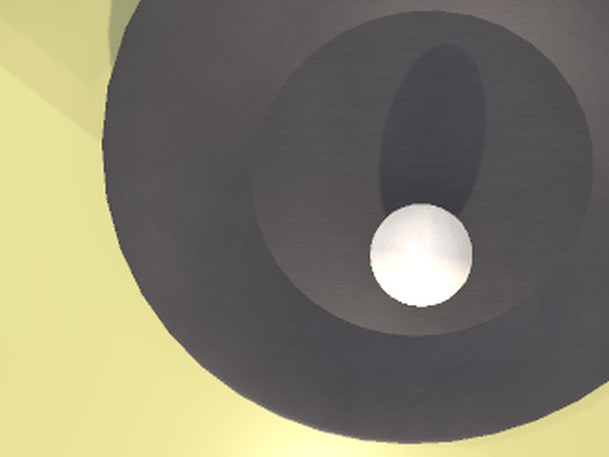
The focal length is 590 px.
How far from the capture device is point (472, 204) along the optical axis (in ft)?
0.78

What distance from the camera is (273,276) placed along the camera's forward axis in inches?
10.15

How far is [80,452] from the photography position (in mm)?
317

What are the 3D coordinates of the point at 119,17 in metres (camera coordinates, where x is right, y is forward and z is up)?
(-0.064, 0.227, 0.075)

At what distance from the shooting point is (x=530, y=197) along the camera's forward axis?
0.23m

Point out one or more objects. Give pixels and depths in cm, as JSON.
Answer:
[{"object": "ball", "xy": [421, 254], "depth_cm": 20.7}, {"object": "plate", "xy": [437, 86], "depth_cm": 22.0}]

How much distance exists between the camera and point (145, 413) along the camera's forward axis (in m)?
0.30

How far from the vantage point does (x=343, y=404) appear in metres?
0.27

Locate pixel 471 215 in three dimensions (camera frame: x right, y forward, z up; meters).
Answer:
(0.070, 0.239, 0.005)

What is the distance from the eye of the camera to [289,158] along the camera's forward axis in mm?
237

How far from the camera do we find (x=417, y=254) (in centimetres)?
20.7
